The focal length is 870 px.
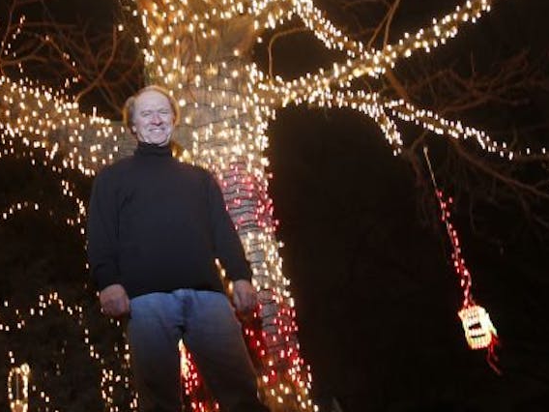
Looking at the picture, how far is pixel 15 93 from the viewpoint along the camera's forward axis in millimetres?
6564

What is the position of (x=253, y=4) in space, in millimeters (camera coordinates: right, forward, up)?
(-171, 7025, 1647)

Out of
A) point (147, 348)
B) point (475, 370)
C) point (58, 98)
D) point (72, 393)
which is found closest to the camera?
point (147, 348)

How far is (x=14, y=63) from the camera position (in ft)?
23.6

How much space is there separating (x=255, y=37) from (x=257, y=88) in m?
0.43

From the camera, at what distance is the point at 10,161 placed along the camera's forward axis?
1295 centimetres

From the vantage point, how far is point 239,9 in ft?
22.8

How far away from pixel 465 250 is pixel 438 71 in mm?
13157

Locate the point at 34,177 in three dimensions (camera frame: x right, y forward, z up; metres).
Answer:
(-3.72, 13.22, 0.44)

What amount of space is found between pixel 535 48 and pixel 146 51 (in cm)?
1070

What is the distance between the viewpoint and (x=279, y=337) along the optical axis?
6.14m

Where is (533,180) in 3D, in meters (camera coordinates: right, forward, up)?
(5.00, 17.50, 0.53)

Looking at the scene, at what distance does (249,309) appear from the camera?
3.89 m

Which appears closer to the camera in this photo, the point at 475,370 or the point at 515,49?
the point at 515,49

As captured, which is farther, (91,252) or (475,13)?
(475,13)

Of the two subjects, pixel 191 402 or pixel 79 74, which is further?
pixel 79 74

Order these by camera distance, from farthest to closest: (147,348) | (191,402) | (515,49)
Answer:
(515,49), (191,402), (147,348)

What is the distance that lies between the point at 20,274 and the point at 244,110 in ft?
24.0

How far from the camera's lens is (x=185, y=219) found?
3892 mm

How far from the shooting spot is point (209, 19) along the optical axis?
265 inches

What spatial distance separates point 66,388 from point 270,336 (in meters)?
7.47

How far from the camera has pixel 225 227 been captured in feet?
13.4

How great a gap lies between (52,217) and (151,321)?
9653 millimetres
